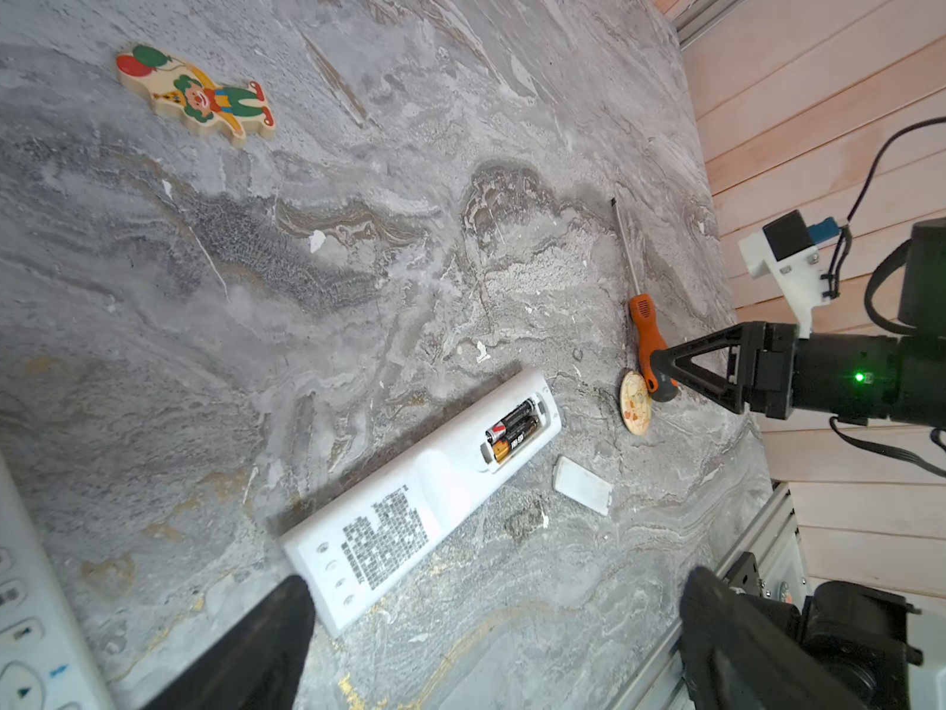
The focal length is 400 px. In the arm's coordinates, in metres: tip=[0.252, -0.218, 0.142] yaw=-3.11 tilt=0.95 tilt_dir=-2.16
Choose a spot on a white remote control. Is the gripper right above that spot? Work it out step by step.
White remote control: pixel (363, 541)
Going straight down, the gripper lands at: (330, 541)
Gap right in the image ≈ 0.016 m
Gap up in the image ≈ -0.001 m
Image right, in the arm's axes = (cos(yaw), sin(yaw)) = (cos(-3.11), sin(-3.11)) = (-1.000, -0.032)
Image up, in the arm's axes = (-sin(yaw), cos(yaw)) = (0.032, -1.000)
Move = gap right · image right + gap up · image up = 0.016 · (-1.000, -0.032) + (-0.001) · (0.032, -1.000) = (-0.016, 0.000) m
Goal = tip + move = (0.252, -0.218) + (-0.016, 0.000) = (0.236, -0.218) m
Distance to move = √((-0.016)² + 0.000²) = 0.016 m
Lined up (within 0.02 m)? 0.016 < 0.02, so yes
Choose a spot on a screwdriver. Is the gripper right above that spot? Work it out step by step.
Screwdriver: pixel (663, 388)
Going straight down, the gripper lands at: (330, 541)
Gap right in the image ≈ 0.301 m
Gap up in the image ≈ 0.103 m
Image right, in the arm's axes = (cos(yaw), sin(yaw)) = (cos(-3.11), sin(-3.11)) = (-1.000, -0.032)
Image up, in the arm's axes = (-sin(yaw), cos(yaw)) = (0.032, -1.000)
Move = gap right · image right + gap up · image up = 0.301 · (-1.000, -0.032) + 0.103 · (0.032, -1.000) = (-0.298, -0.113) m
Goal = tip + move = (0.252, -0.218) + (-0.298, -0.113) = (-0.046, -0.331) m
Distance to move = √((-0.298)² + (-0.113)²) = 0.319 m
Lined up (within 0.02 m)? 0.319 ≥ 0.02, so no
